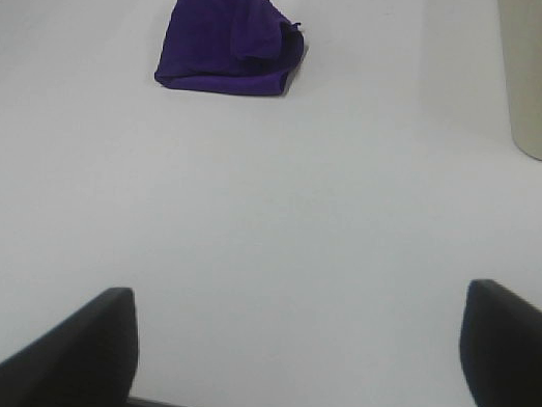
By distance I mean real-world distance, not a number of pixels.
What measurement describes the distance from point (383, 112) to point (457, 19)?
178mm

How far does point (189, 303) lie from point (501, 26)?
1.463ft

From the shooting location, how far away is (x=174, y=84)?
558mm

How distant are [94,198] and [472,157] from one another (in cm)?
34.1

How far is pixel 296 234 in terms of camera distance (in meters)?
0.43

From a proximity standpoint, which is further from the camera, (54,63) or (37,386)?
(54,63)

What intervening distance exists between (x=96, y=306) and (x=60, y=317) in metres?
0.33

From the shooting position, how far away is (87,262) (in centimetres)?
43.5

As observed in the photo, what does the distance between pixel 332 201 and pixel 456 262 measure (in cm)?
11.3

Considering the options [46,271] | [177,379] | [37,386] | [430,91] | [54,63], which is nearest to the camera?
[37,386]

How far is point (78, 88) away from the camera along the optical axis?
1.890ft

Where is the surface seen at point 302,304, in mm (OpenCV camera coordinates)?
(23, 75, 389)

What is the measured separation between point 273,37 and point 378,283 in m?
0.28

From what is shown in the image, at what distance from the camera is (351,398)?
344 mm

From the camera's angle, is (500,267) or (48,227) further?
(48,227)

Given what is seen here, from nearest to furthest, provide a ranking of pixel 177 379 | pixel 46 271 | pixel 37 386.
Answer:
1. pixel 37 386
2. pixel 177 379
3. pixel 46 271

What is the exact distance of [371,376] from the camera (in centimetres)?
35.2

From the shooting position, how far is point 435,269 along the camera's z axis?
39.5cm

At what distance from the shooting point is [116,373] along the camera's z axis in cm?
11.0

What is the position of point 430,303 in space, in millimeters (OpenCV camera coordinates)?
(117, 73, 378)

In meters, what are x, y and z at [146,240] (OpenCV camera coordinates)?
(-0.104, 0.031, 0.442)

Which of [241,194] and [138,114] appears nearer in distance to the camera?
[241,194]

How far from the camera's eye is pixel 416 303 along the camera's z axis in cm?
37.9
